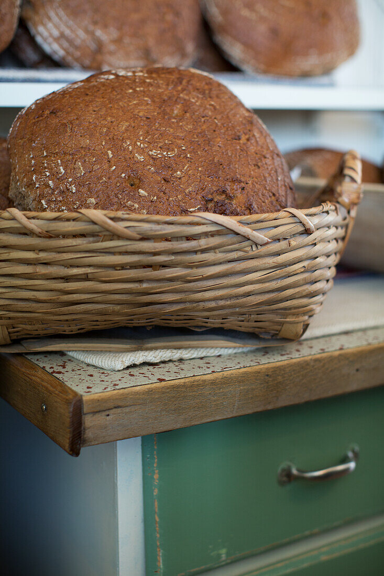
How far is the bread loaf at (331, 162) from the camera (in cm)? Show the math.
Opposite edges: (284, 157), (383, 173)
True size ~ 25.6 cm
Size in pixels = sqrt((383 - 284)**2 + (173 - 157)**2) = 100 px
Focal length ~ 510 px
Distance = focal length * true size / size in pixels = 510 * 25.6 / 100 = 130.6 cm
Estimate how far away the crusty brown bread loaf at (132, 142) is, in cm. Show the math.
Opposite edges: (8, 155), (283, 157)
True size ~ 31.8 cm
Size in pixels = sqrt((283 - 8)**2 + (157 - 155)**2) = 275 px
Distance = focal length * true size / size in pixels = 510 * 31.8 / 275 = 59.0 cm
